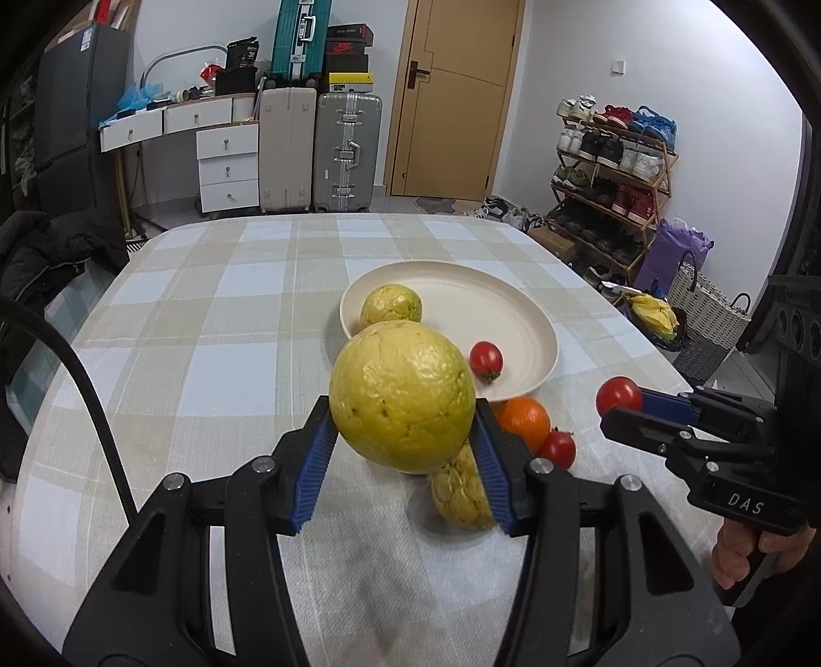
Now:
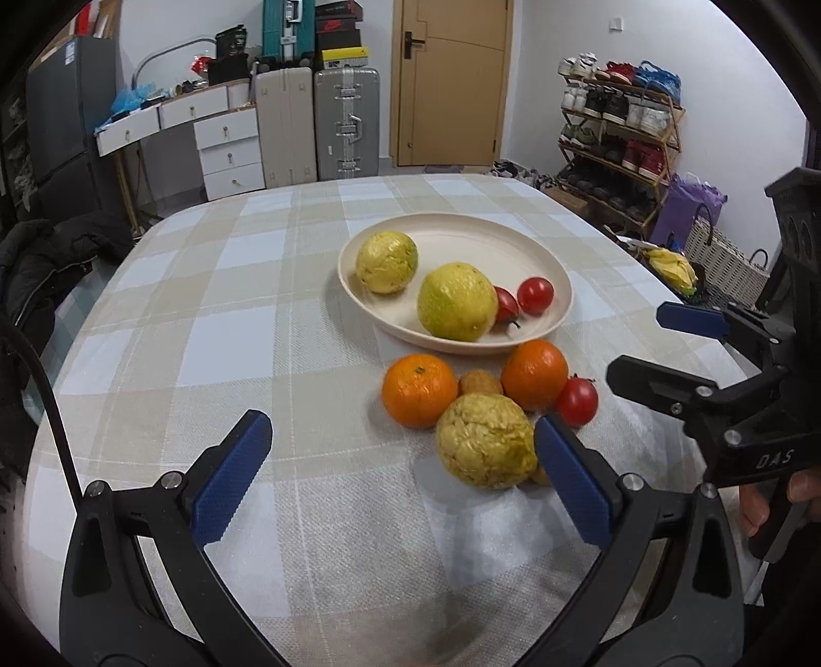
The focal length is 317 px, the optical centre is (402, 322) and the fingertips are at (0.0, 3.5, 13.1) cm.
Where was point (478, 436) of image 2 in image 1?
[471, 485]
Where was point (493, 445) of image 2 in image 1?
[483, 492]
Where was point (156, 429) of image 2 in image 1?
[157, 456]
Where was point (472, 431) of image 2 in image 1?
[465, 480]
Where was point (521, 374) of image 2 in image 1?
[508, 428]
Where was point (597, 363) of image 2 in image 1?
[576, 415]
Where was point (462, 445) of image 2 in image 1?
[455, 491]
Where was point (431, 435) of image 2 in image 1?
[424, 480]
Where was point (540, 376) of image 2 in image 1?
[525, 431]
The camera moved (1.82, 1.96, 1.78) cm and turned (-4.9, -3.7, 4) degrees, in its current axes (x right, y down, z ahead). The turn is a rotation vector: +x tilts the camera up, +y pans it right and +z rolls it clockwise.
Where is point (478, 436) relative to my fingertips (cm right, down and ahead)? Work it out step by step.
In image 1: (471, 485)
Lens distortion: too large to triangulate
Depth ≈ 15.2 cm
Right of the camera ≈ 3.9 cm
Down from the camera ≈ 5.9 cm
From the fingertips = (right, down, depth) − fingertips = (3.9, 5.9, 15.2) − (0.0, 3.5, 13.1) = (3.9, 2.4, 2.1) cm
Between the fingers? no
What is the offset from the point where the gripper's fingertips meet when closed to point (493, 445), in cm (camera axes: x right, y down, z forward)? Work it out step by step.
In image 1: (483, 492)
Lens distortion: too large to triangulate
Depth ≈ 14.7 cm
Right of the camera ≈ 4.6 cm
Down from the camera ≈ 6.3 cm
From the fingertips = (right, down, depth) − fingertips = (4.6, 6.3, 14.7) − (0.0, 3.5, 13.1) = (4.6, 2.8, 1.6) cm
Between the fingers? no
